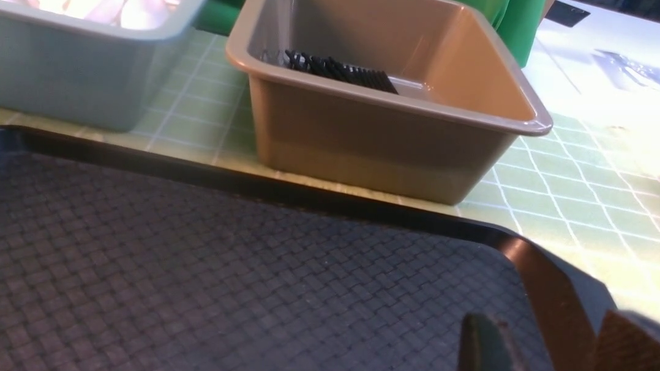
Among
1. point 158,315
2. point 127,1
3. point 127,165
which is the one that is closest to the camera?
point 158,315

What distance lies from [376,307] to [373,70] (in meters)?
0.369

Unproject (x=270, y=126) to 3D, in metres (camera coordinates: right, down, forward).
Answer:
(-0.042, -0.042, 0.398)

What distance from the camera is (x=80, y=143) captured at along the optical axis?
15.22 inches

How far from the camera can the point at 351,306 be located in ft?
1.061

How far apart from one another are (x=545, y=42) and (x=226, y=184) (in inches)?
30.08

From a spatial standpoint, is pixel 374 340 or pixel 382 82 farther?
pixel 382 82

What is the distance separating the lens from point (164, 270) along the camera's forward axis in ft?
1.045

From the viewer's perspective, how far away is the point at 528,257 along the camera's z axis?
0.382 meters

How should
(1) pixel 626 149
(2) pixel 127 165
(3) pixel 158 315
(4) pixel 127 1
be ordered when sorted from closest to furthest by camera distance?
1. (3) pixel 158 315
2. (2) pixel 127 165
3. (4) pixel 127 1
4. (1) pixel 626 149

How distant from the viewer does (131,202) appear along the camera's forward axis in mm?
363

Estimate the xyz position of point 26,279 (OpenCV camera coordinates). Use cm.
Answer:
(-15.8, 4.9, 29.5)

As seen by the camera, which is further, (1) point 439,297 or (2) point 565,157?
(2) point 565,157

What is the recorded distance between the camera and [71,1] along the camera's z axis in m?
0.454

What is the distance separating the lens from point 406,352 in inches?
11.90

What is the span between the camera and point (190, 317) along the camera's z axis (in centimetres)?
29.4

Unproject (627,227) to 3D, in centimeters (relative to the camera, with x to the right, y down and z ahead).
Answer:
(25.6, 3.6, 47.1)

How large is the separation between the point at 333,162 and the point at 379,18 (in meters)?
0.260

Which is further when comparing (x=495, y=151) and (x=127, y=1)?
(x=127, y=1)

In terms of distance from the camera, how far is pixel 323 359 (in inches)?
11.32

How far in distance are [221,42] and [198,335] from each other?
0.416m

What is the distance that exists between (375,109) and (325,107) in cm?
3.3

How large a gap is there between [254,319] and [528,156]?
0.358m
